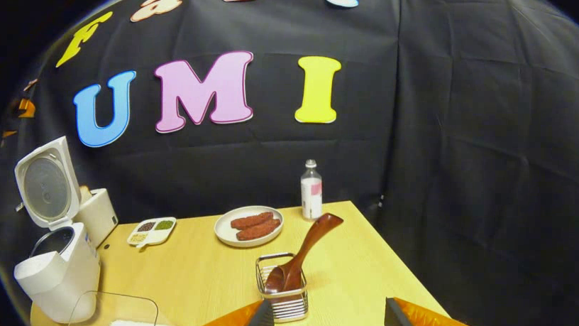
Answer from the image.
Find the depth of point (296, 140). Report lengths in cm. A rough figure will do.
86
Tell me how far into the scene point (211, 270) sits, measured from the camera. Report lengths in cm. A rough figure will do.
45
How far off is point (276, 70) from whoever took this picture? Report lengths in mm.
779
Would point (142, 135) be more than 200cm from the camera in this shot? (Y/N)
N
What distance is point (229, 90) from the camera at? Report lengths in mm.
751
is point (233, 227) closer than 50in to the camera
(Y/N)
Y
